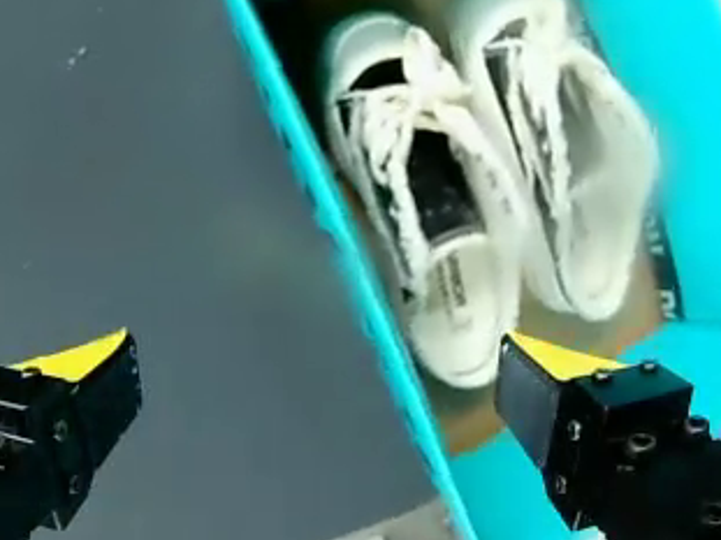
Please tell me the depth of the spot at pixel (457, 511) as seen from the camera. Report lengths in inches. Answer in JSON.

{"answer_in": 9.0}

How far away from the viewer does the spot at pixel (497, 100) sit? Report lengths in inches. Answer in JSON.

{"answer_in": 12.5}

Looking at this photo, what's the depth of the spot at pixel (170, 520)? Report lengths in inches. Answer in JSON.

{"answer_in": 14.5}

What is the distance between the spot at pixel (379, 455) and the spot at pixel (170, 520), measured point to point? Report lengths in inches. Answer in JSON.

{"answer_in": 7.5}

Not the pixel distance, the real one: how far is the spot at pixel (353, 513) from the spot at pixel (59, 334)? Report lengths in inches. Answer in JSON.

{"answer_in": 11.1}

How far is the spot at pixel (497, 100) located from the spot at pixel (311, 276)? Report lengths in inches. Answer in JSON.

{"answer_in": 7.2}

